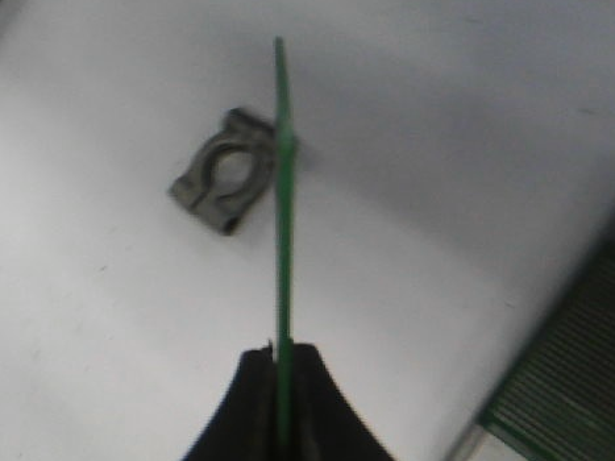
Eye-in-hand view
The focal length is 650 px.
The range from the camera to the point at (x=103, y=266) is 327 mm.
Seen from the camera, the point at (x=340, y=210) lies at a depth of 284 mm.
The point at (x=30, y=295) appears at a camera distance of 341 mm.
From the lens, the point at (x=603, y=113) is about 252 mm away.
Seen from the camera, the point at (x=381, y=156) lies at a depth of 283 mm.
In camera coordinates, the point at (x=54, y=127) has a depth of 365 mm.
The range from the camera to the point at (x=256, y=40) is 324 mm.
